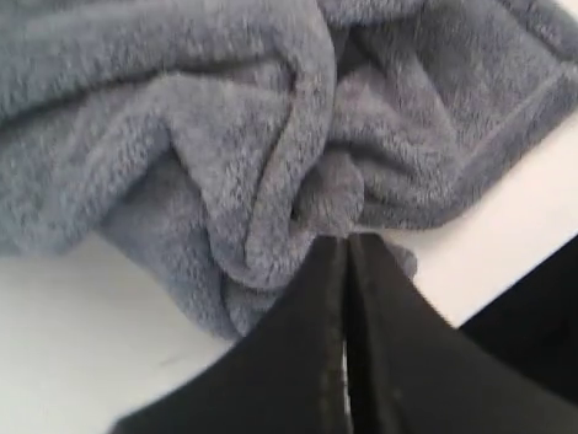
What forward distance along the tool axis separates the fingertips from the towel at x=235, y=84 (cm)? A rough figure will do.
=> 10 centimetres.
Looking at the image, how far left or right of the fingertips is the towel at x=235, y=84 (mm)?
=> 39 millimetres left.
